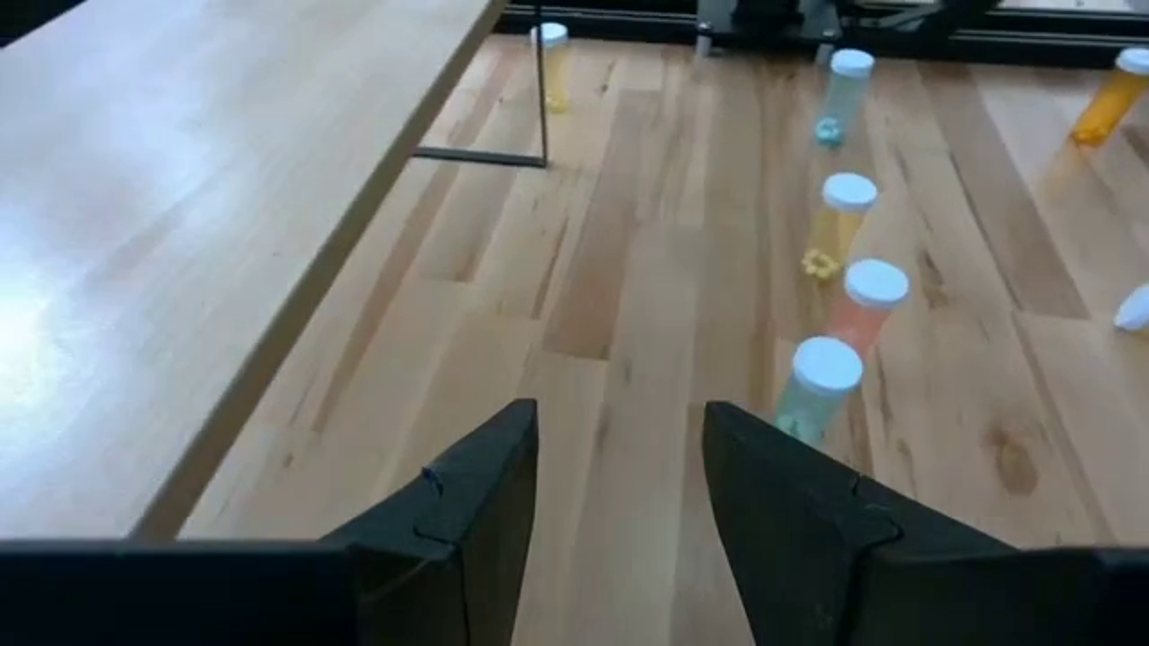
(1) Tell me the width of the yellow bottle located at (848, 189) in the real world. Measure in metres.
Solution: Close to 0.023 metres.
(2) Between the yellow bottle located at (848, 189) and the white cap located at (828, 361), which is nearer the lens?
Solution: The white cap is nearer.
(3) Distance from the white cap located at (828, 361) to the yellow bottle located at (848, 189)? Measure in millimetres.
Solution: About 120 millimetres apart.
